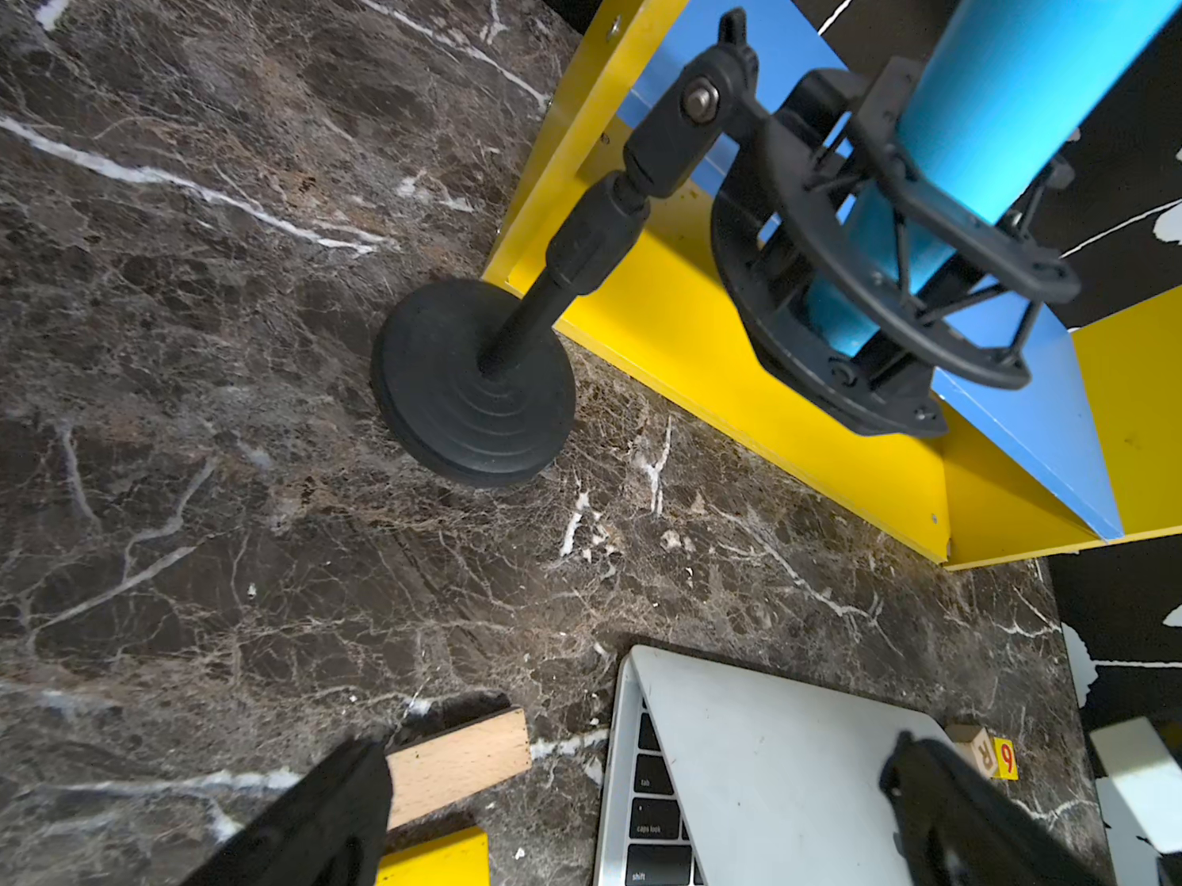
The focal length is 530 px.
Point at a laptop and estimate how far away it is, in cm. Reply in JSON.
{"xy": [750, 857], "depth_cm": 23.7}
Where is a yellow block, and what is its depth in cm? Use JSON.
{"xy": [433, 880], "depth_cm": 20.6}
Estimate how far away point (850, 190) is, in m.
0.122
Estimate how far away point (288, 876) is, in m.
0.071
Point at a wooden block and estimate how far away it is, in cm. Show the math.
Pixel: (449, 767)
Endpoints: (441, 734), (466, 795)
Size in the image = sqrt((466 - 441)**2 + (795 - 734)**2) = 66 px
Actual size ~ 2.6 cm
Depth = focal length * actual size / size in the image = 530 * 2.6 / 66 = 20.9 cm
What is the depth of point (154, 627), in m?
0.191
